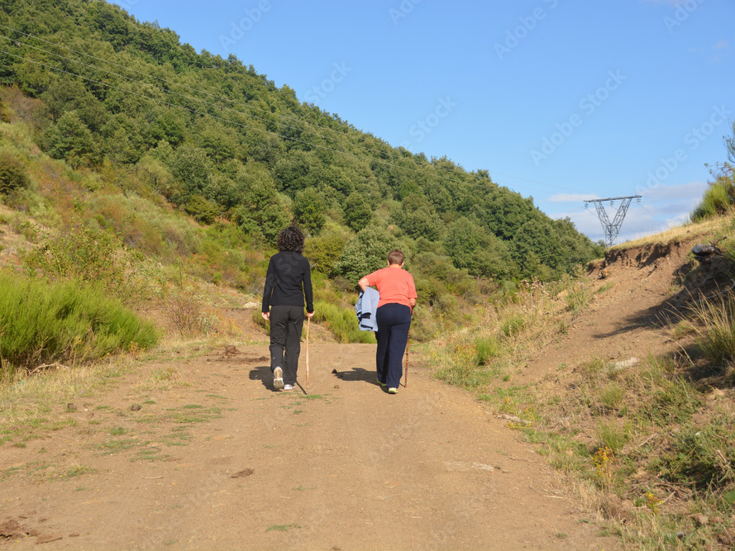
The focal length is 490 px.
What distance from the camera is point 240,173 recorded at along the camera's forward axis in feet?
170

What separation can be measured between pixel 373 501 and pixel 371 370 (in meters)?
6.21

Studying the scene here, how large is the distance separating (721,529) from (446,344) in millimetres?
9559

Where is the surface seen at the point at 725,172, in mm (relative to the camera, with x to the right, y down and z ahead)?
(7540, -2180, 10556)

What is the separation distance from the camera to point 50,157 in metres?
38.5

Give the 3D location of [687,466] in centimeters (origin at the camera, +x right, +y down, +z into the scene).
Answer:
(275, 165, 430)

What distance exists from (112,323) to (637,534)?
954 cm

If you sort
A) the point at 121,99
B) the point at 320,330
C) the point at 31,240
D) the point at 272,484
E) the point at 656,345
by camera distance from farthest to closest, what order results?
the point at 121,99, the point at 320,330, the point at 31,240, the point at 656,345, the point at 272,484

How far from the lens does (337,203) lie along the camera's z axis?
62.8 metres

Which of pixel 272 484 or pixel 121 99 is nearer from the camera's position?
pixel 272 484

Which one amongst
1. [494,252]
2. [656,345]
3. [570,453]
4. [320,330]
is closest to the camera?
[570,453]

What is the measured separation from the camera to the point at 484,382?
9007 millimetres

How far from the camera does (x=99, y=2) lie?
72.9 metres

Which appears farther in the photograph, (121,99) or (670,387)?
(121,99)

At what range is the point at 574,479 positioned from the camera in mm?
4598

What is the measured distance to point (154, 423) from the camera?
18.4ft

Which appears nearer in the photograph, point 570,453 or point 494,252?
point 570,453

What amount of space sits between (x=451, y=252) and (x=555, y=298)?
54279mm

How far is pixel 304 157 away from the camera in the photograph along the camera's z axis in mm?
65253

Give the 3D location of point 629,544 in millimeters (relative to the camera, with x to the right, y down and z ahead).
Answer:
(1753, 1806, 3332)

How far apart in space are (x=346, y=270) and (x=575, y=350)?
37.5 m

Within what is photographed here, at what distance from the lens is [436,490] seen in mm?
4029

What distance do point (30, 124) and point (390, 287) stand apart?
46268mm
